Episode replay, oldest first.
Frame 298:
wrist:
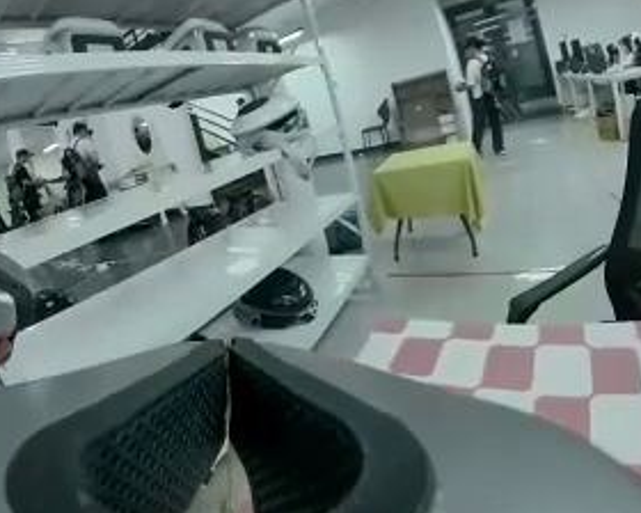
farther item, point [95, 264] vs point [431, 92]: point [431, 92]
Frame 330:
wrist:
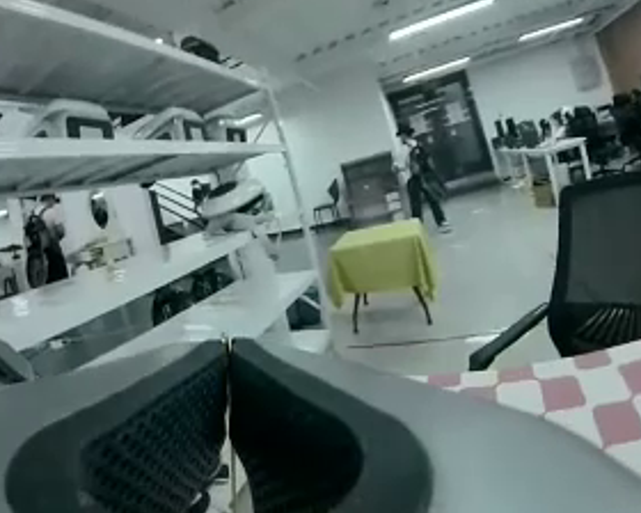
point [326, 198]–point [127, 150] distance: 4.75 metres
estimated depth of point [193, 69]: 1.42 metres
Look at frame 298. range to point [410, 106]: 4.98 metres
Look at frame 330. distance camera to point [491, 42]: 4.94 metres
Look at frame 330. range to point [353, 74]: 4.92 metres
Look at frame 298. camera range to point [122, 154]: 4.33 metres
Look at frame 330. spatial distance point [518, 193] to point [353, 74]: 3.50 metres
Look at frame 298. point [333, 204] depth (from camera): 2.00 metres
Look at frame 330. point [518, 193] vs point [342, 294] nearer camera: point [342, 294]
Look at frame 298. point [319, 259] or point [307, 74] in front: point [319, 259]
